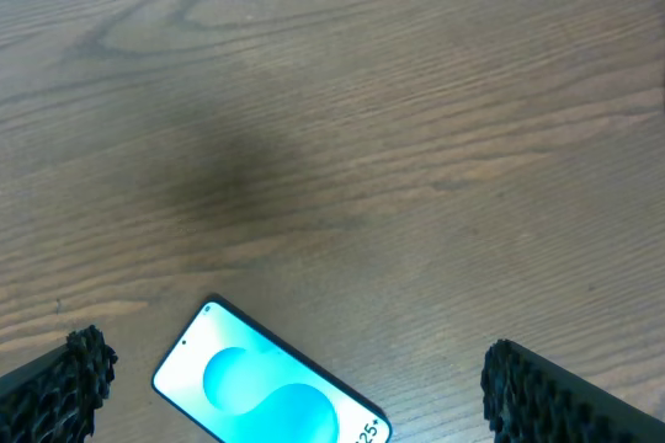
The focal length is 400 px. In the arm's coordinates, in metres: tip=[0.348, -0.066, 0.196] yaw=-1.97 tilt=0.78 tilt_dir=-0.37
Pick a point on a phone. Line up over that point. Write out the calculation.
Phone: at (245, 385)
Going straight down, the gripper lands at: (302, 359)
Offset right in the image ≈ -0.039 m
Offset up in the image ≈ -0.019 m
Image right, in the arm's axes = (cos(yaw), sin(yaw)) = (cos(-1.97), sin(-1.97)) = (-0.389, -0.921)
Image up, in the arm's axes = (-sin(yaw), cos(yaw)) = (0.921, -0.389)
Move = offset right · image right + offset up · image up = -0.039 · (-0.389, -0.921) + (-0.019) · (0.921, -0.389) = (-0.002, 0.043) m
Target = tip + move = (0.348, -0.066) + (-0.002, 0.043) = (0.346, -0.023) m
Length of the move = √((-0.002)² + 0.043²) = 0.043 m
Lined up already (within 0.02 m)? 0.043 ≥ 0.02, so no
